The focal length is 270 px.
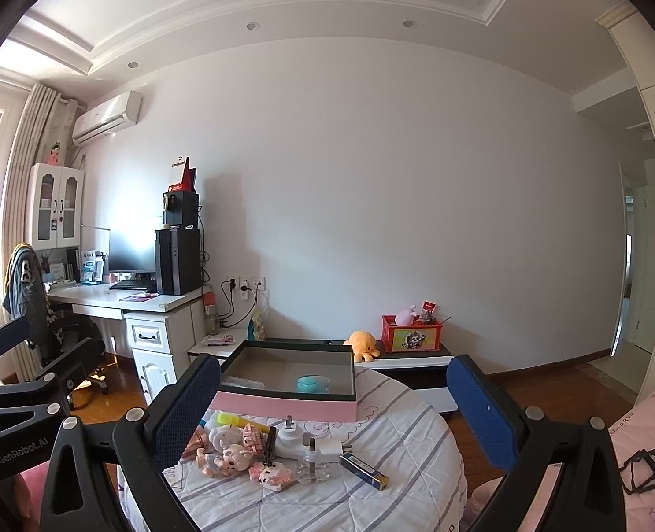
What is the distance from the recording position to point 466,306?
165.3 cm

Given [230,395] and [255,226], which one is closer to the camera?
[230,395]

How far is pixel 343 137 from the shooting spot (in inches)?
63.30

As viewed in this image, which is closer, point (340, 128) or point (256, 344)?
point (256, 344)

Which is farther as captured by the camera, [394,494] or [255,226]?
[255,226]

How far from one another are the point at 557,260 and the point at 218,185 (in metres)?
2.608

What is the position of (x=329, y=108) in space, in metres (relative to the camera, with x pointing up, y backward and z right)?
(1.055, -1.595, 0.008)

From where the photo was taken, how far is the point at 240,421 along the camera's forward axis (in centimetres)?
35.6

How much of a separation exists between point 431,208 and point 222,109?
1.602m

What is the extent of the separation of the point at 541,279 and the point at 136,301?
2705 millimetres

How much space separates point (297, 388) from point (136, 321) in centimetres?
111.1

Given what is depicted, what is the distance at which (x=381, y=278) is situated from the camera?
5.427 ft

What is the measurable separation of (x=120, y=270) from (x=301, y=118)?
5.353 ft

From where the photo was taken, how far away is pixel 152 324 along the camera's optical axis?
1.137 meters

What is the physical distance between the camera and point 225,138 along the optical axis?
1.621 m

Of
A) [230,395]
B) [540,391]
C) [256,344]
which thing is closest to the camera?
[230,395]

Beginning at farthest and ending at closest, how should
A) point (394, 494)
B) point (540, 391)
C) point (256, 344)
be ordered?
1. point (540, 391)
2. point (256, 344)
3. point (394, 494)

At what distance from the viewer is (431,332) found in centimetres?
145.4

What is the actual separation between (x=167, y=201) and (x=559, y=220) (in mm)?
2804

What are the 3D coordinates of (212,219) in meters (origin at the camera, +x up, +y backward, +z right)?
(0.310, -1.653, -0.749)

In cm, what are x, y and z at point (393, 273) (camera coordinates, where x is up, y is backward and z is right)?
(-4.6, -165.1, 40.9)

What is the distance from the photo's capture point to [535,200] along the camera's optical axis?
158.8cm

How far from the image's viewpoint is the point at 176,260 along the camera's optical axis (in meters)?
1.329
